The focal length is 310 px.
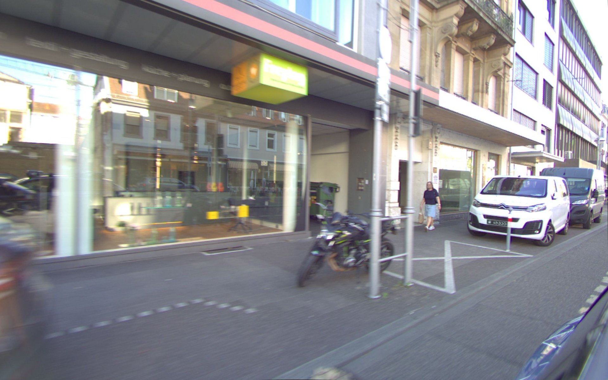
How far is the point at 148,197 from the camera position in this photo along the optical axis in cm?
805

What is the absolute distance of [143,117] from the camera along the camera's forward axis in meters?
9.11

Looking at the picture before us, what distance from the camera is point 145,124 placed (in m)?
10.4

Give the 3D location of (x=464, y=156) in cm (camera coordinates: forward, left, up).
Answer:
(1387, -727, 125)

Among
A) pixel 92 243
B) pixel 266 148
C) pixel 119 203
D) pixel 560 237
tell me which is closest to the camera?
pixel 92 243

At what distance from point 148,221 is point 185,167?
3.27 m

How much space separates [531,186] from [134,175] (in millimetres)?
13015

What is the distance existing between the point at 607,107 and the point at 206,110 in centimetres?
5931

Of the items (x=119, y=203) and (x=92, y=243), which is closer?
(x=92, y=243)

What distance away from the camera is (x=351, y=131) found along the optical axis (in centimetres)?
999

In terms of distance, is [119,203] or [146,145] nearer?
[119,203]

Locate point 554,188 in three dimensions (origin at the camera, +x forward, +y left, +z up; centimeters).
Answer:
(862, -698, -7)

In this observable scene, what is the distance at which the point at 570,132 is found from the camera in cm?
2831

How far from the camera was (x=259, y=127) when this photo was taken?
9735 millimetres

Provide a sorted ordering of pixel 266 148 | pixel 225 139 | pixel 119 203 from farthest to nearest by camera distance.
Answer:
1. pixel 266 148
2. pixel 225 139
3. pixel 119 203

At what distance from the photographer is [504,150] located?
16.8 m

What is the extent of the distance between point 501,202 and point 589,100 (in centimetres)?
3447

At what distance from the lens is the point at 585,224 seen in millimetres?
13086

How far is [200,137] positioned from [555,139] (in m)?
26.8

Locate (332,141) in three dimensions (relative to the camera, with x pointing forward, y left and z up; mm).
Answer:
(11029, -1158, 1514)

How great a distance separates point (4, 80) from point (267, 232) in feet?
18.7

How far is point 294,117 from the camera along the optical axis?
784 centimetres

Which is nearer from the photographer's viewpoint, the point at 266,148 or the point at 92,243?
the point at 92,243
